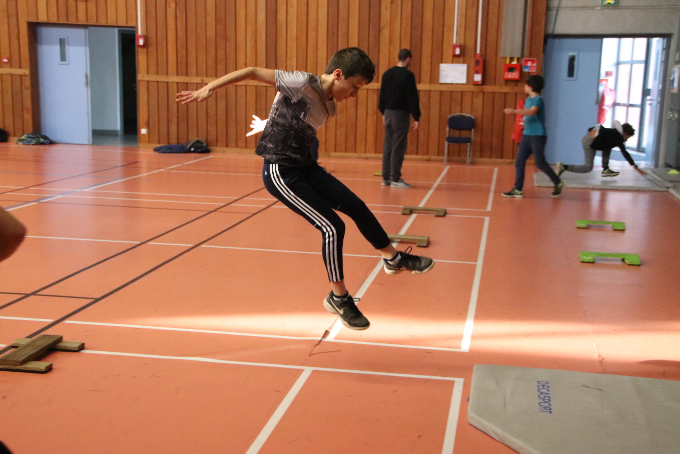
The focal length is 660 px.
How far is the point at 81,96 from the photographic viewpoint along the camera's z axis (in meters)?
14.2

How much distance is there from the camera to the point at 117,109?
1666cm

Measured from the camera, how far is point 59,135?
14438 millimetres

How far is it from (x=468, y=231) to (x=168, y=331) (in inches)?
143

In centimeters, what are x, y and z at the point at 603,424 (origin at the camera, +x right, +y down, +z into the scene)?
(101, 76, 254)

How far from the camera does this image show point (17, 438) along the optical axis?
2.45 meters

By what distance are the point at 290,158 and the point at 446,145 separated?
9.43 m

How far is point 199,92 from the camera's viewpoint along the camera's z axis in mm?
3080

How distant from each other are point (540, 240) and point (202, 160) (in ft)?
24.9

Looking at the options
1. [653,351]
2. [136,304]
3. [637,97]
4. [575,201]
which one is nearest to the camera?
[653,351]

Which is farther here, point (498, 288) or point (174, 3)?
point (174, 3)

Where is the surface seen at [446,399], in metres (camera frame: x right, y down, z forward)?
(0.46, 0.74, 2.85)

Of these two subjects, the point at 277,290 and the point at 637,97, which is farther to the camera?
the point at 637,97

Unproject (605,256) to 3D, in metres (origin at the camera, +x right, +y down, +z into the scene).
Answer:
(2.12, 0.24, 5.29)

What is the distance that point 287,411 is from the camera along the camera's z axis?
2691mm

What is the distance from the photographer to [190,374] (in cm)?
304

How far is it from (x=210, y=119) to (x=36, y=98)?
3949mm

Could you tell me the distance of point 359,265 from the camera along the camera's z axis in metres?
5.10

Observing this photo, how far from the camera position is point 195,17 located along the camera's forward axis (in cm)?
1312

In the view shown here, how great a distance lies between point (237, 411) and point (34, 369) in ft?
3.33

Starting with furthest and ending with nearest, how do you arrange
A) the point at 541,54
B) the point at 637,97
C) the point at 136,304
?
the point at 637,97, the point at 541,54, the point at 136,304

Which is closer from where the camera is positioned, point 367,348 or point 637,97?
point 367,348

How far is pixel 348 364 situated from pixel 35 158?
33.1 ft
